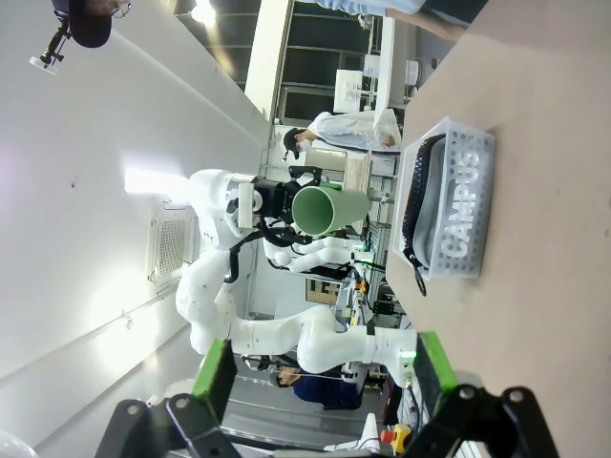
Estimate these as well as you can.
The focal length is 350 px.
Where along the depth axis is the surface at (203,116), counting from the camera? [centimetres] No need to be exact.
roughly 353 centimetres
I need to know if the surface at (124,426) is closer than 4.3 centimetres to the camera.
no
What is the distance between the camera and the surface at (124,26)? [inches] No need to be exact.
roughly 76 inches
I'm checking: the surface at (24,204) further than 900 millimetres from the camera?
yes
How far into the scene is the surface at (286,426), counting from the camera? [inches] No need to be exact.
roughly 132 inches
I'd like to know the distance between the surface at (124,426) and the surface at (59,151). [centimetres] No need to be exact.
roughly 217 centimetres
